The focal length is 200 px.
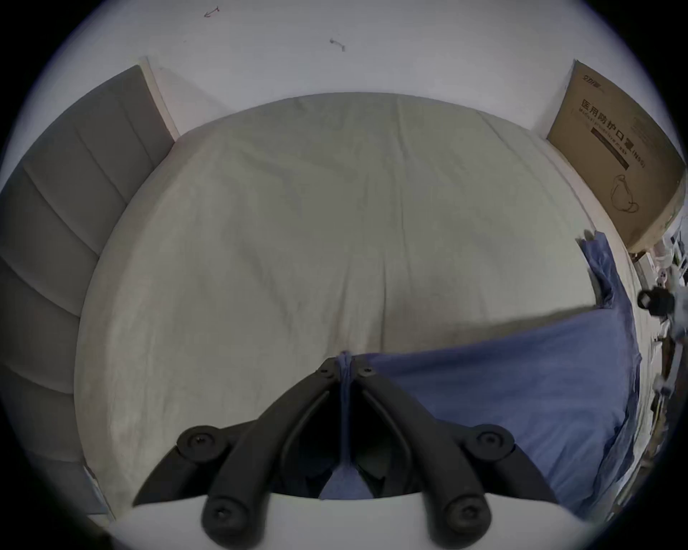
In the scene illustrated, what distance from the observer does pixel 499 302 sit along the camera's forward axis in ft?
0.503

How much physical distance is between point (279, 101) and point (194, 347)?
0.653 m

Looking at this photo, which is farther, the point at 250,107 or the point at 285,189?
the point at 250,107

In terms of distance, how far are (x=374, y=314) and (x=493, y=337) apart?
0.108 metres

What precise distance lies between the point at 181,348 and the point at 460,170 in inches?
15.92

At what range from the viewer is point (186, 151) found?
1.153ft

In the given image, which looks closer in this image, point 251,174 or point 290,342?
point 290,342

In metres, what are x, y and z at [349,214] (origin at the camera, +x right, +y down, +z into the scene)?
(0.005, -0.063, 0.202)

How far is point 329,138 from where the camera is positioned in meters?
0.284

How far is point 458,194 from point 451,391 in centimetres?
21.9

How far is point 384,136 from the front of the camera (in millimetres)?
285

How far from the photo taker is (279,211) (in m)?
0.209

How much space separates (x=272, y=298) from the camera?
16.4cm

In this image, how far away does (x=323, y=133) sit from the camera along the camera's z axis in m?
0.296

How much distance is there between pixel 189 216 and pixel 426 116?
505 millimetres

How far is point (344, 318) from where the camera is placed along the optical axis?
0.155m

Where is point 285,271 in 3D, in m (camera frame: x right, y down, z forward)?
(-0.052, -0.004, 0.175)

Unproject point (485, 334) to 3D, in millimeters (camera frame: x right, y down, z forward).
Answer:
(119, 50, 142)

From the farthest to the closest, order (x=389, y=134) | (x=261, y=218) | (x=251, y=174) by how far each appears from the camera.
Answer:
(x=389, y=134)
(x=251, y=174)
(x=261, y=218)

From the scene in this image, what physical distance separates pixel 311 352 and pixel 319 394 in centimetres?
7.2

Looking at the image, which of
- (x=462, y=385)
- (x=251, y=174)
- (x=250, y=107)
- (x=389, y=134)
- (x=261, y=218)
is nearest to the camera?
(x=462, y=385)

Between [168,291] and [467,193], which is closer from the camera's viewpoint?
[168,291]

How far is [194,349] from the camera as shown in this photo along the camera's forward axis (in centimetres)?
14.4
